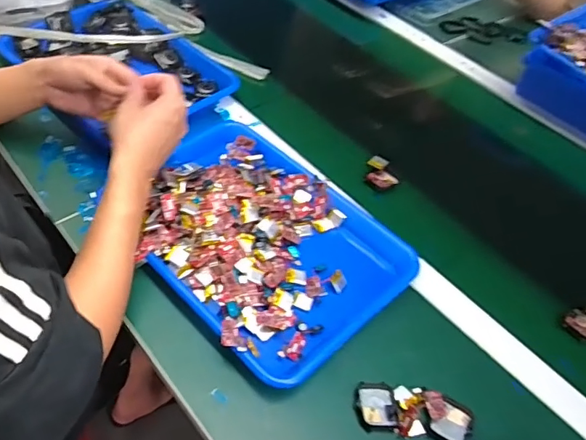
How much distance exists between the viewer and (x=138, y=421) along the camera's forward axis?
0.985 meters

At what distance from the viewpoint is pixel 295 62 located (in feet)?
5.164

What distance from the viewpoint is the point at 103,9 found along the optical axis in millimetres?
803

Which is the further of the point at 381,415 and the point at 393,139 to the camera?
the point at 393,139

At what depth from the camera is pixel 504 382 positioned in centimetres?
52.7

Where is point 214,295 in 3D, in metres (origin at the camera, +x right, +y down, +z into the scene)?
(-0.086, 0.082, 0.508)

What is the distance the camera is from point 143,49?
76.7 cm

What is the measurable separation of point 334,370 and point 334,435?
6.3 centimetres

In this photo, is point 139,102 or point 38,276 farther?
point 139,102

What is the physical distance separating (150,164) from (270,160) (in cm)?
19.9

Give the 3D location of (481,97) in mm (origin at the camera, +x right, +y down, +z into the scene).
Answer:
(296, -193, 898)

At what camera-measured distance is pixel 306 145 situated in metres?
0.778

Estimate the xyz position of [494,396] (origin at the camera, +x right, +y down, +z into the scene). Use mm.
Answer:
(193, 176, 509)

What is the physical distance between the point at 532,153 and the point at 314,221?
0.416 metres

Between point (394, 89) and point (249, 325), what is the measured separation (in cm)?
86.6

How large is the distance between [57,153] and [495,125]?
697 millimetres

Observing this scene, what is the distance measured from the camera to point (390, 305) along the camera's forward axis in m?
0.541

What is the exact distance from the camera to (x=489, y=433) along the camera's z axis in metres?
0.480

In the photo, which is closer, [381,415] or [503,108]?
[381,415]

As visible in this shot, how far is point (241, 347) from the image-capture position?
46.3cm

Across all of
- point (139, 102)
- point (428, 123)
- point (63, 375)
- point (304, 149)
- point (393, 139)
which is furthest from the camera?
point (393, 139)

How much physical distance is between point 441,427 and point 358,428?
7.7 cm

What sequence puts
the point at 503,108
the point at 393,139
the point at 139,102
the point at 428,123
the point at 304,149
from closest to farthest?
the point at 139,102
the point at 304,149
the point at 503,108
the point at 428,123
the point at 393,139
